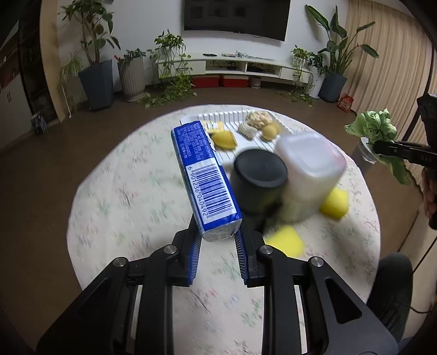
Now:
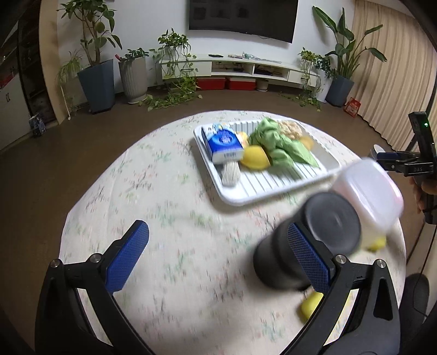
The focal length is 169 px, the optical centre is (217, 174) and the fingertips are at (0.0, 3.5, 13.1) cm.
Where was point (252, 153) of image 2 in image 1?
[222, 135]
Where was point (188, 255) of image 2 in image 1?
[169, 204]
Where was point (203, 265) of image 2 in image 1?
[179, 211]
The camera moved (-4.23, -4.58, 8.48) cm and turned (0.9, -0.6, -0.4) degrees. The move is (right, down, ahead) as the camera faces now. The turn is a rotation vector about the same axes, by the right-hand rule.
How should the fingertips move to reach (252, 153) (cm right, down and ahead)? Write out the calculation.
Same point in image 1: (222, 135)
Lens distortion: small
Corrected for the turn = (222, 135) rotated by (-0.9, 0.6, 0.4) degrees = (224, 138)
Shift in x = 224 − 252 = -28 px
Pixels from centre = 224 − 217 = 7 px
Depth = (focal length × move right − pixels from centre × move ahead) ÷ shift = (169 × (-4.23) − 7 × 8.48) ÷ (-28) = (-714.87 − 59.36) ÷ (-28) = -774.23 ÷ (-28) = 27.7 cm
Right of the camera ≈ 5.9 cm
Down from the camera ≈ -3.6 cm
Offset = (right, down, depth) − fingertips = (5.9, -3.6, 27.7) − (0.0, 3.5, 13.1) = (5.9, -7.1, 14.6) cm
Would closing now pinch that exact spot? no
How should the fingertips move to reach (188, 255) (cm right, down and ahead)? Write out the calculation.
Same point in image 1: (169, 204)
Lens distortion: too large to triangulate
Depth by eye ≈ 19.0 cm
Right of the camera ≈ -3.5 cm
Down from the camera ≈ 10.0 cm
Offset = (right, down, depth) − fingertips = (-3.5, 10.0, 19.0) − (0.0, 3.5, 13.1) = (-3.5, 6.5, 5.9) cm
Would closing now pinch that exact spot? no
